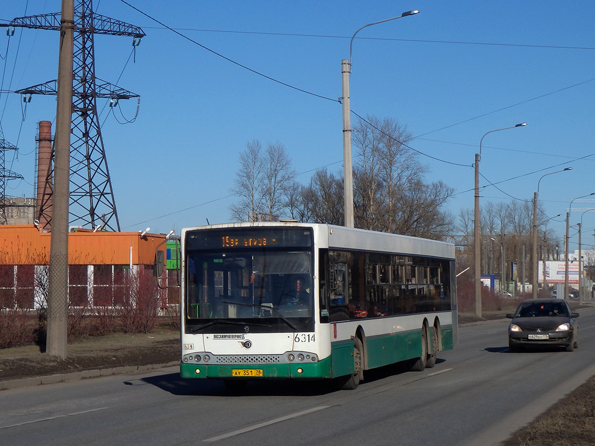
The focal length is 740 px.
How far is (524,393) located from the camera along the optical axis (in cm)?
1209

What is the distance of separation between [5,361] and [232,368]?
6.75 meters

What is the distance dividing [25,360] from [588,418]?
464 inches

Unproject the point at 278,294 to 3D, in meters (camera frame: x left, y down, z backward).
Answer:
(0.30, 1.13, -11.56)

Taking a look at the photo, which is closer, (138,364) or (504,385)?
(504,385)

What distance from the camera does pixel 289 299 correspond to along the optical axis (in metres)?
11.5

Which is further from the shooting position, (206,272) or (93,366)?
(93,366)

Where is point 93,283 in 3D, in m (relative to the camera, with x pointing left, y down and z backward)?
(6.23, 1.86, -22.55)

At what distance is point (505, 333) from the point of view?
102ft

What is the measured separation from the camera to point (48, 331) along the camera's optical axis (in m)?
16.8

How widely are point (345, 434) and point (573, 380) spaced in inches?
280

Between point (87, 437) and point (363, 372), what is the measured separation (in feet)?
27.3

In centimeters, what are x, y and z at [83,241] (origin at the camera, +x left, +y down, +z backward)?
(1203, 104, -4135)

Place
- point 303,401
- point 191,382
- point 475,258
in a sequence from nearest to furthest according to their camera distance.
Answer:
1. point 303,401
2. point 191,382
3. point 475,258

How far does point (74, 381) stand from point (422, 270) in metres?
7.83

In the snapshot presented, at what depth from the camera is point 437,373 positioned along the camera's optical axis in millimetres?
15578

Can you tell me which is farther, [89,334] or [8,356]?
[89,334]

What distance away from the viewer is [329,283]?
11.7 m

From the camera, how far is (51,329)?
659 inches

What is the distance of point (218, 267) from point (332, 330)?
2.10m

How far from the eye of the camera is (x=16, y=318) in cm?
1852

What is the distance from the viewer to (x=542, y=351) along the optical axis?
2178 centimetres

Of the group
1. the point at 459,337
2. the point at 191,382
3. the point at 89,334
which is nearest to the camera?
the point at 191,382
